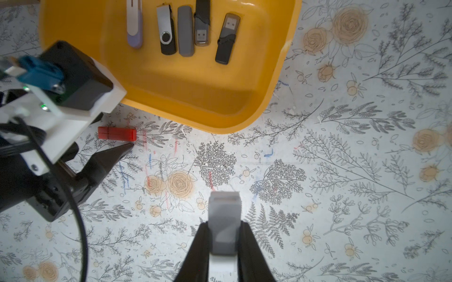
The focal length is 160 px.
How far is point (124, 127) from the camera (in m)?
0.235
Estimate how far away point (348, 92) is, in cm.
19.7
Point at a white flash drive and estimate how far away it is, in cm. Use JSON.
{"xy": [134, 33], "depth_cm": 20.6}
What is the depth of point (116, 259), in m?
0.262
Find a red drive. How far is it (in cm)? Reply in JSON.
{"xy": [113, 133], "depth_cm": 22.9}
